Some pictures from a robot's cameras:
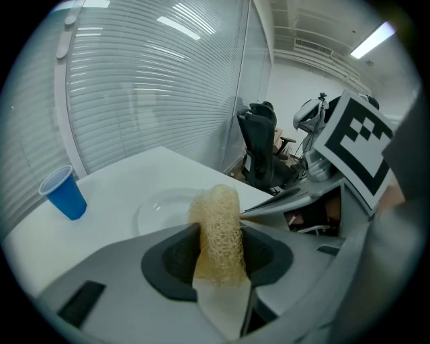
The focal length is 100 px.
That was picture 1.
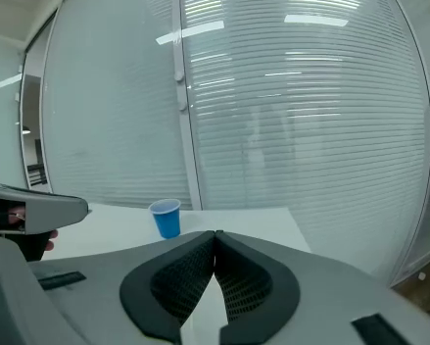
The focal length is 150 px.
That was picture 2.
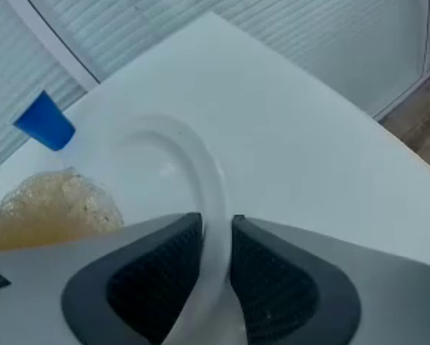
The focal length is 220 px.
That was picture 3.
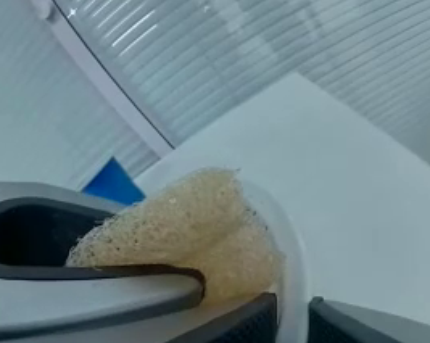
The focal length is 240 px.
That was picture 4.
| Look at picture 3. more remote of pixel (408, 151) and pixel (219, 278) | pixel (219, 278) |
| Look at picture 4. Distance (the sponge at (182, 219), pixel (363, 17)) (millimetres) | 505 |
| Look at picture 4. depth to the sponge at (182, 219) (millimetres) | 88 |
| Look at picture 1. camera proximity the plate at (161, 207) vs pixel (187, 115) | plate at (161, 207) |
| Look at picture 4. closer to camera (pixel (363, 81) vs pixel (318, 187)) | pixel (318, 187) |
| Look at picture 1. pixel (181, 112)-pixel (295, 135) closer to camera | pixel (181, 112) |
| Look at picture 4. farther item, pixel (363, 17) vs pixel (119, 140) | pixel (119, 140) |
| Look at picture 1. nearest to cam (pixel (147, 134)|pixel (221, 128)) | pixel (147, 134) |
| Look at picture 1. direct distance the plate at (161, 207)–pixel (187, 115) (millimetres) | 503 |
